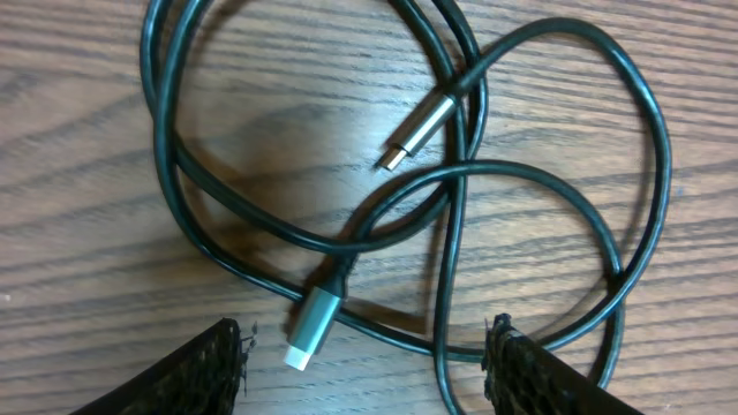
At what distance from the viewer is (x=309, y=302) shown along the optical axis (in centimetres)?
11.8

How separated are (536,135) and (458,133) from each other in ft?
0.105

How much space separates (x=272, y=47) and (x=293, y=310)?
8.6cm

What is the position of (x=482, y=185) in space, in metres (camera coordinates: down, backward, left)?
(-0.008, -0.133, -0.040)

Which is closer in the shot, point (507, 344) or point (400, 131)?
point (507, 344)

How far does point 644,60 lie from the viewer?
0.454ft

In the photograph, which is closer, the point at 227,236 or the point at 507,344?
the point at 507,344

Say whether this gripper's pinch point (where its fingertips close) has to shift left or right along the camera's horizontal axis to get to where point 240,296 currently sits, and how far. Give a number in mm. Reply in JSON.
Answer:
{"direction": "left", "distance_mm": 42}

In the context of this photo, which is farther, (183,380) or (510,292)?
(510,292)

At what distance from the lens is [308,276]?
127 mm

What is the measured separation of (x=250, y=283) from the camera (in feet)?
0.398

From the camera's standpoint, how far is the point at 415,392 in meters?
0.137

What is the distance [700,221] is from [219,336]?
0.589 ft

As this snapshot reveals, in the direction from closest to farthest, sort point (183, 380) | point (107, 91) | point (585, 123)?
point (183, 380)
point (107, 91)
point (585, 123)

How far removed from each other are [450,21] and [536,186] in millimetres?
65

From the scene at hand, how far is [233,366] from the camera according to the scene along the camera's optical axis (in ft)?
0.296

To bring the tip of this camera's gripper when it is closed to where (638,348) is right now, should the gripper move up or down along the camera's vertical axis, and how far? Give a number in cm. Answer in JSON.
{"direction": "down", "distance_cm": 2.3}

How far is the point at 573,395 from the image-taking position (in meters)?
0.061

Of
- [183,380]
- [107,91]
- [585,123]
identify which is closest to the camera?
[183,380]

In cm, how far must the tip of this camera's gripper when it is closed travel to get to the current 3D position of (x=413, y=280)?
4.2

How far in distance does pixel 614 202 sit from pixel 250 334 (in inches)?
5.57

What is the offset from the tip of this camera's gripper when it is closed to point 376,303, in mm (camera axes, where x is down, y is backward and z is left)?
(0, -36, -3)

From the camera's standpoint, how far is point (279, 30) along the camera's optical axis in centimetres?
11.9

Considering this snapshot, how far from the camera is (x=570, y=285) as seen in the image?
14.2 cm

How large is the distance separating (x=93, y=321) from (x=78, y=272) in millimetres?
16

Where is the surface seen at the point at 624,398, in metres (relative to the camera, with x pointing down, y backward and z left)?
(0.077, -0.151, -0.103)

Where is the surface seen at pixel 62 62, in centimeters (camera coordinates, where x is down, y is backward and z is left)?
(-4.3, -11.1, 9.2)
